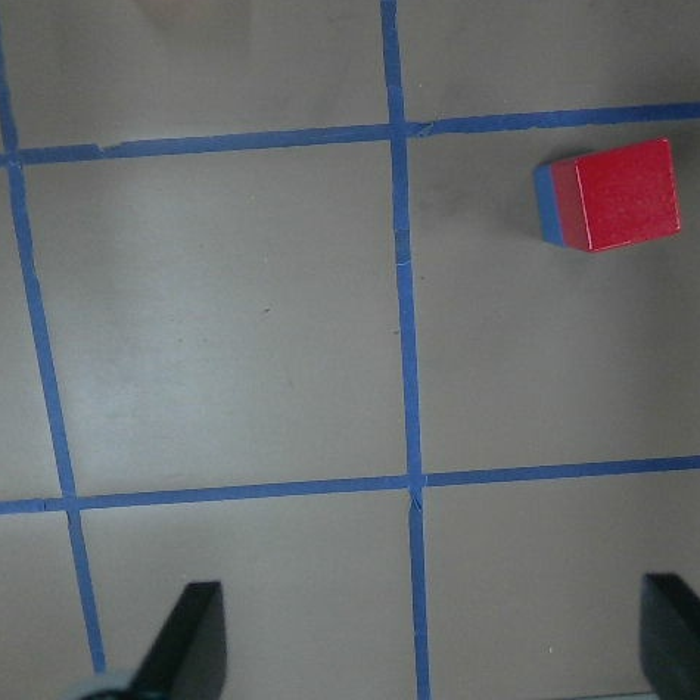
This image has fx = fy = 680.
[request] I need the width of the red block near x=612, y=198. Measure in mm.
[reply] I'd estimate 51 mm.
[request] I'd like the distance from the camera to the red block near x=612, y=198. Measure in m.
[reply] Depth: 0.35 m.
